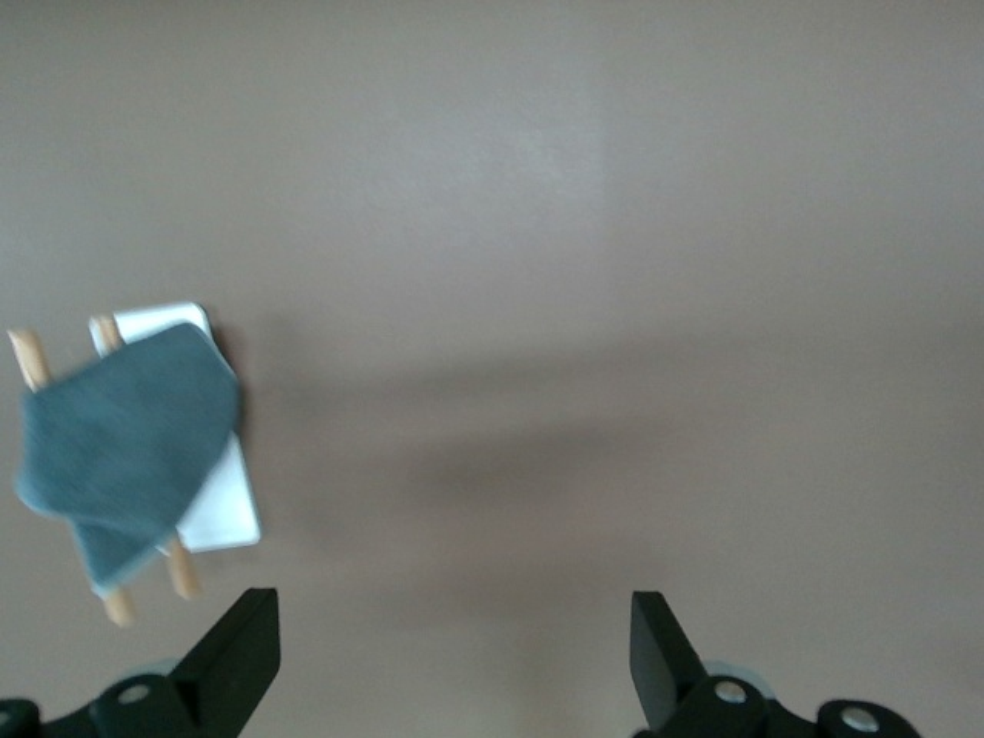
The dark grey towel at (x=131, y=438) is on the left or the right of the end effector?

left

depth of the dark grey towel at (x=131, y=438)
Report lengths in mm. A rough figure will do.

477

